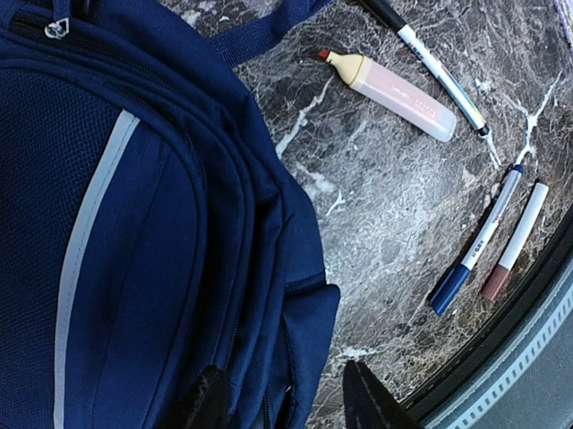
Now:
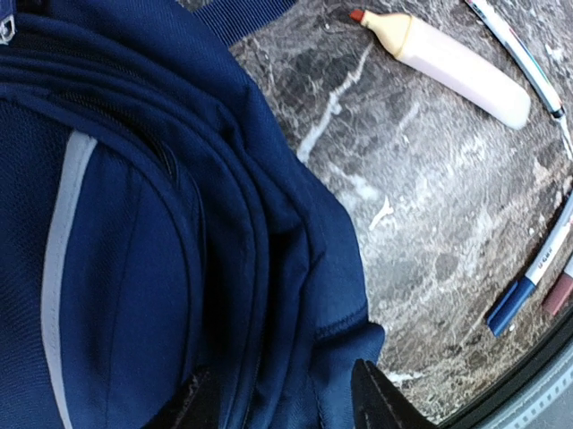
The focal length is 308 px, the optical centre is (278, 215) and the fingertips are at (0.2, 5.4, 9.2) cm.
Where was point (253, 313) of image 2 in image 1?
[240, 257]
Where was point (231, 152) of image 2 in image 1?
[231, 141]
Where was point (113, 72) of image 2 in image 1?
[147, 77]
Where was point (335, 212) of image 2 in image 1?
[301, 194]
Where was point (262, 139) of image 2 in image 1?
[254, 132]
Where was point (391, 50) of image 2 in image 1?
[347, 81]
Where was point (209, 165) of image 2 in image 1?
[213, 149]
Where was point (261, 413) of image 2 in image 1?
[242, 355]
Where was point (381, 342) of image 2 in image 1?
[337, 302]
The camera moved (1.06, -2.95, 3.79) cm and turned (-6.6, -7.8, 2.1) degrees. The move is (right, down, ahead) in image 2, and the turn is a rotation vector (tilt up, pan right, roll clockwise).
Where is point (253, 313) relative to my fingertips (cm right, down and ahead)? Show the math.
Same point in image 1: (240, 257)
Lens distortion: small
Without the rotation = (240, 257) rotated by (6.6, 7.8, -2.1) degrees = (283, 222)
Disparity in y = 222 - 313 = -91 px
Pixels from centre = 222 - 215 = 7 px
Depth = (focal length * move down - pixels from centre * move ahead) / disparity = (308 * (-2.95) - 7 * 3.79) / (-91) = (-908.6 - 26.53) / (-91) = -935.13 / (-91) = 10.3 cm
Right of the camera = (x - centre x) * depth / focal length = (253 - 278) * 10.3 / 308 = -0.8 cm
Down from the camera = (y - centre y) * depth / focal length = (313 - 215) * 10.3 / 308 = 3.3 cm
From the fingertips = (right, down, depth) - fingertips = (-0.8, 3.3, 10.3) - (0.2, 5.4, 9.2) = (-1.0, -2.1, 1.1) cm
Between the fingers? no
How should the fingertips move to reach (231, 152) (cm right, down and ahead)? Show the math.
Same point in image 1: (231, 141)
Lens distortion: small
Without the rotation = (231, 141) rotated by (6.6, 7.8, -2.1) degrees = (269, 104)
Disparity in y = 104 - 152 = -48 px
Pixels from centre = 104 - 215 = -111 px
Depth = (focal length * move down - pixels from centre * move ahead) / disparity = (308 * (-2.95) - (-111) * 3.79) / (-48) = (-908.6 - (-420.69)) / (-48) = -487.91 / (-48) = 10.2 cm
Right of the camera = (x - centre x) * depth / focal length = (231 - 278) * 10.2 / 308 = -1.6 cm
Down from the camera = (y - centre y) * depth / focal length = (152 - 215) * 10.2 / 308 = -2.1 cm
From the fingertips = (right, down, depth) - fingertips = (-1.6, -2.1, 10.2) - (0.2, 5.4, 9.2) = (-1.8, -7.5, 1.0) cm
Between the fingers? no
